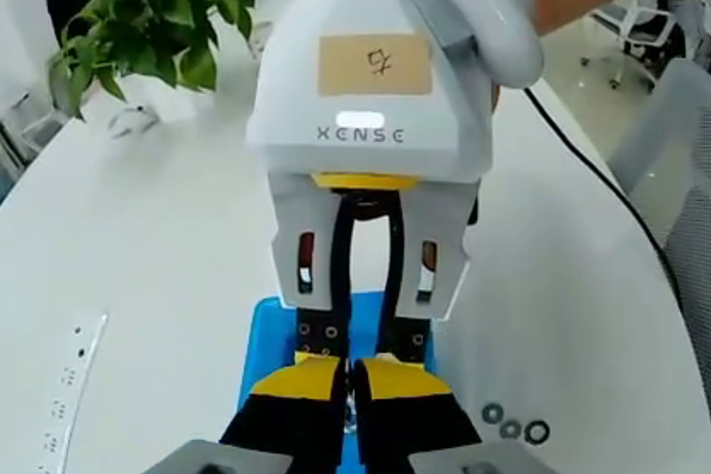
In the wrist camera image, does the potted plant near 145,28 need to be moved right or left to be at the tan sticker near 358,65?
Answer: right
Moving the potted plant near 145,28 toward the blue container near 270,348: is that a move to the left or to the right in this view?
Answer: right
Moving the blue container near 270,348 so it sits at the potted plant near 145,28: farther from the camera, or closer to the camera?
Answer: farther
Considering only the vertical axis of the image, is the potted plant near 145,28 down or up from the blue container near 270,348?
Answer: up
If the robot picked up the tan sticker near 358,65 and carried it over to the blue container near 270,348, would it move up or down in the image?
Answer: down
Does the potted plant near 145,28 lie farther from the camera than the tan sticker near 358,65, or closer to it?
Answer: farther
